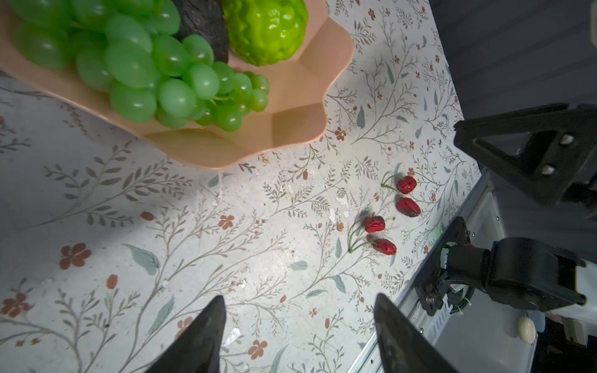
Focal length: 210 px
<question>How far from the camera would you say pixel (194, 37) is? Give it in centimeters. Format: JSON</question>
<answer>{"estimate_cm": 12.2}</answer>
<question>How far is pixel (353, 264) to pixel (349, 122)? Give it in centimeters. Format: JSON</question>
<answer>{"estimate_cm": 18.2}</answer>
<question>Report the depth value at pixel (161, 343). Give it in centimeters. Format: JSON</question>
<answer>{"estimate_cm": 17.0}</answer>
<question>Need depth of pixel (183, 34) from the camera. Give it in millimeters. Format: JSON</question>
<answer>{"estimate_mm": 132}</answer>
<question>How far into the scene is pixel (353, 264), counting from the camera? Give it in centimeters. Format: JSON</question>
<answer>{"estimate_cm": 28.1}</answer>
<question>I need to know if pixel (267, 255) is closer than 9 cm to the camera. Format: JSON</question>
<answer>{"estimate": false}</answer>
